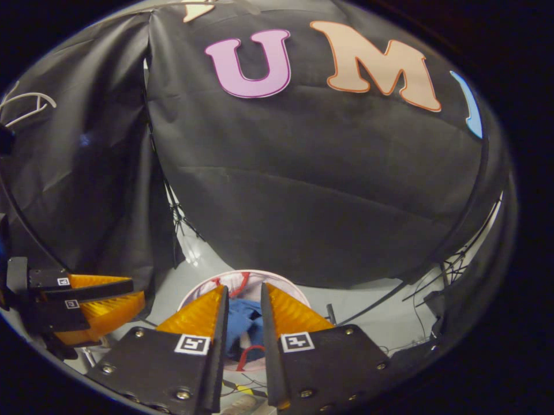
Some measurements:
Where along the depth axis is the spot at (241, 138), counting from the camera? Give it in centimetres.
54.4 centimetres
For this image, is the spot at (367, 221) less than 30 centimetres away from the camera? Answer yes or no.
no
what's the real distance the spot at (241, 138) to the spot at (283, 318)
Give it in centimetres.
57.3 centimetres
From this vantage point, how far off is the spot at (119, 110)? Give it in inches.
15.9 inches
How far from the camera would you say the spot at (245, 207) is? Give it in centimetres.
70.3 centimetres
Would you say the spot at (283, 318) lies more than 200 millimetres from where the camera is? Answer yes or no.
no
